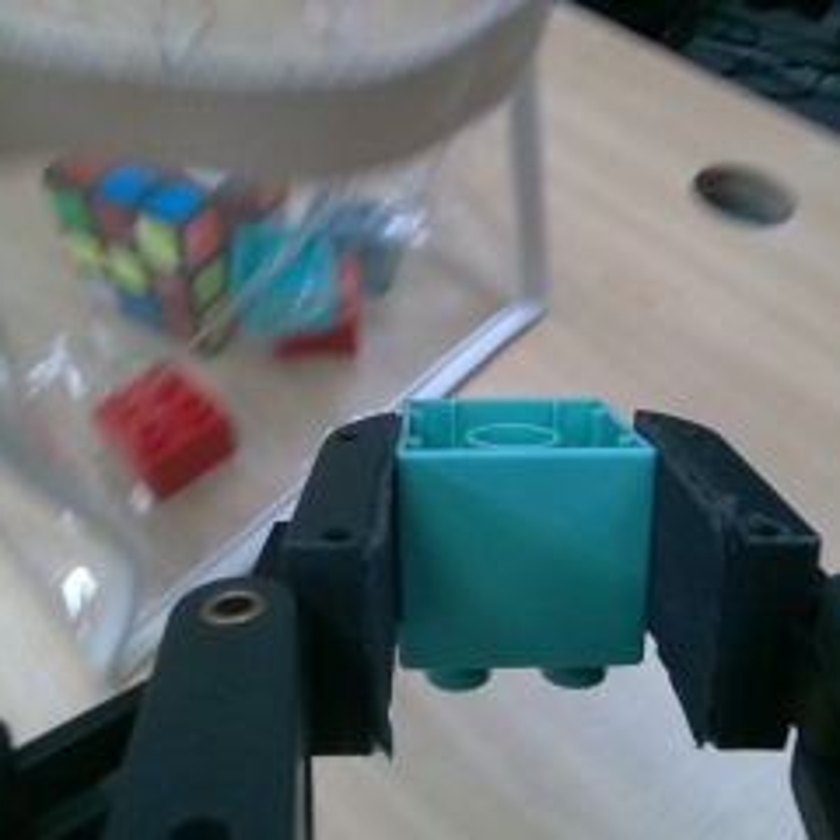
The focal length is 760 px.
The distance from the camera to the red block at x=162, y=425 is nine inches.
